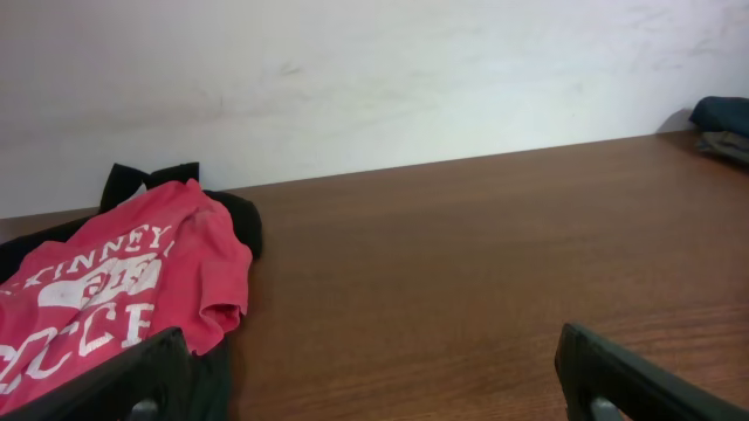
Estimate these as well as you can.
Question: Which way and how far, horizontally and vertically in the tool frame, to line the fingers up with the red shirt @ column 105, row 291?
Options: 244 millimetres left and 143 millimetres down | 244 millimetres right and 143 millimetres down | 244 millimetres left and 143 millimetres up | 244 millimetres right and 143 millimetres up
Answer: 244 millimetres left and 143 millimetres down

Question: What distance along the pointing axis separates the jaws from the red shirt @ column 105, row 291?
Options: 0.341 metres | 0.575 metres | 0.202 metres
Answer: 0.202 metres

